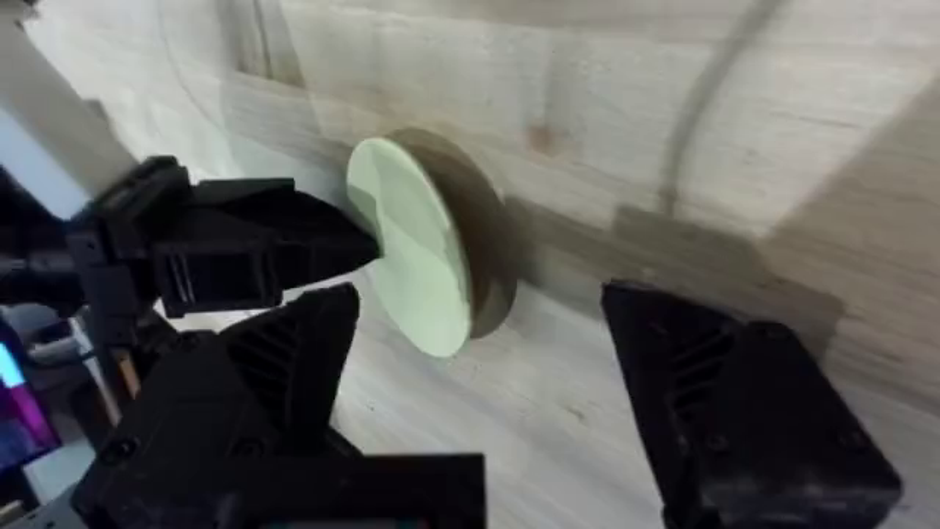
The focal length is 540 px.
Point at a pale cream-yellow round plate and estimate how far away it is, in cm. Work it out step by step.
Pixel: (419, 274)
Edges: (384, 138), (438, 356)
Size in pixels = √((438 - 384)² + (356 - 138)²) = 225 px
Physical size ≈ 11.1 cm
Distance = focal length · physical size / size in pixels = 540 · 11.1 / 225 = 26.6 cm
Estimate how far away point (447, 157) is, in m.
0.25
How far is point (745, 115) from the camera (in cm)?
15.9
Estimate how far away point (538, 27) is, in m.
0.19
